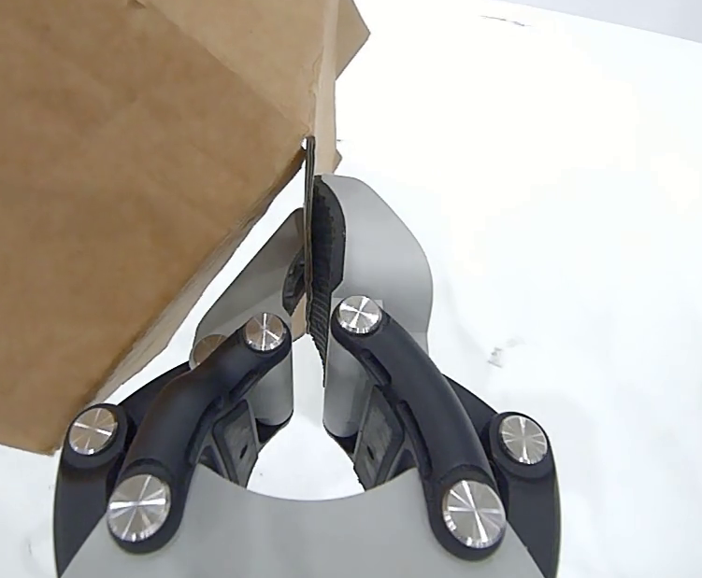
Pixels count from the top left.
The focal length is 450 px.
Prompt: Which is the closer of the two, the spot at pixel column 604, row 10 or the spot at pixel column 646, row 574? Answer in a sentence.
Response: The spot at pixel column 646, row 574 is in front.

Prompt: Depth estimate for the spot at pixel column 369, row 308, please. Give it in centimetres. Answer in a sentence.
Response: That's 8.6 centimetres.

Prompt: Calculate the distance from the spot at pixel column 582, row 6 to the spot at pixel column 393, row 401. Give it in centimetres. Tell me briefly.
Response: About 138.9 centimetres, straight-line.

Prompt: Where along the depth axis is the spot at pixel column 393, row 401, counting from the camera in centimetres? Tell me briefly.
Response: 7.8 centimetres or so.

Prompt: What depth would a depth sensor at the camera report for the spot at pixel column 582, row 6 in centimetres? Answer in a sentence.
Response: The depth is 106.6 centimetres.

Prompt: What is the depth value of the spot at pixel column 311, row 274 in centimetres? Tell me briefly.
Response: Around 11.1 centimetres.

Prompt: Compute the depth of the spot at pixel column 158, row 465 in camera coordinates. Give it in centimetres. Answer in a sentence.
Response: Its depth is about 6.6 centimetres.

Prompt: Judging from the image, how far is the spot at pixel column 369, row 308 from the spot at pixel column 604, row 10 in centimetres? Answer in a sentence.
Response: My estimate is 138.0 centimetres.

